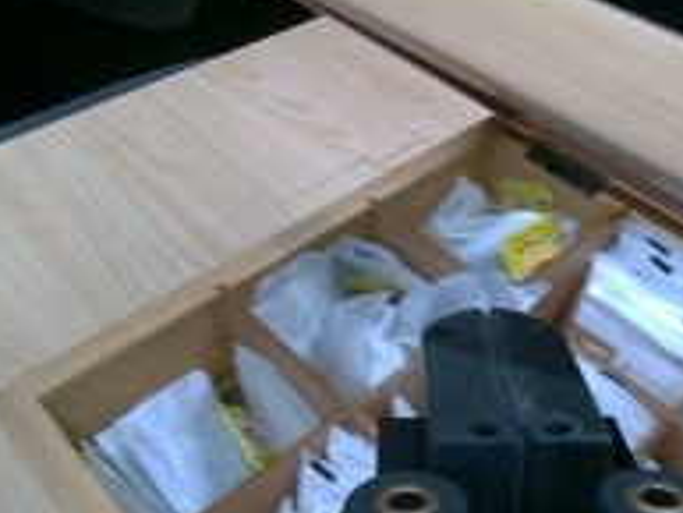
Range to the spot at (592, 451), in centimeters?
approximately 7.3 cm

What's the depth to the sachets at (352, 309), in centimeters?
approximately 27.3 cm

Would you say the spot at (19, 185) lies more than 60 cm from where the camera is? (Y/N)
N

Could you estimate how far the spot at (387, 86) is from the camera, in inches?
approximately 19.6 in

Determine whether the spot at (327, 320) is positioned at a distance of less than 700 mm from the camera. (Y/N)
Y

